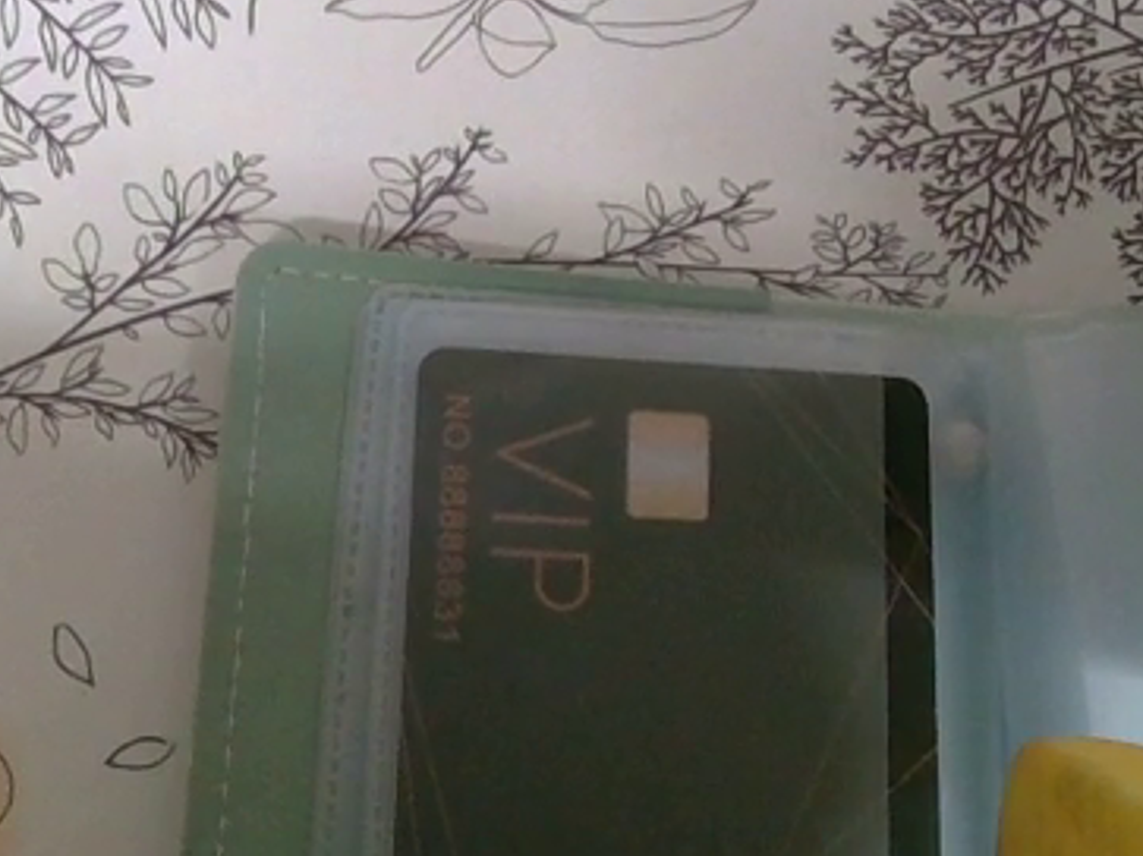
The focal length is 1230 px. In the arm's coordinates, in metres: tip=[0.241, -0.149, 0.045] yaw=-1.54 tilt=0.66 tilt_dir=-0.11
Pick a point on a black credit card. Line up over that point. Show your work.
Black credit card: pixel (678, 763)
Where the gripper would land: (398, 764)
Gap right in the picture ≈ 0.027 m
Gap up in the picture ≈ -0.001 m
Picture right, in the arm's axes = (cos(yaw), sin(yaw)) = (cos(-1.54), sin(-1.54)) = (0.031, -1.000)
Picture up, in the arm's axes = (-sin(yaw), cos(yaw)) = (1.000, 0.031)
Move = gap right × picture right + gap up × picture up = 0.027 × (0.031, -1.000) + (-0.001) × (1.000, 0.031) = (0.000, -0.027) m
Goal = tip + move = (0.241, -0.149) + (0.000, -0.027) = (0.241, -0.176) m
Distance to move = √(0.000² + (-0.027)²) = 0.027 m
Lined up already (within 0.02 m)? 0.027 ≥ 0.02, so no
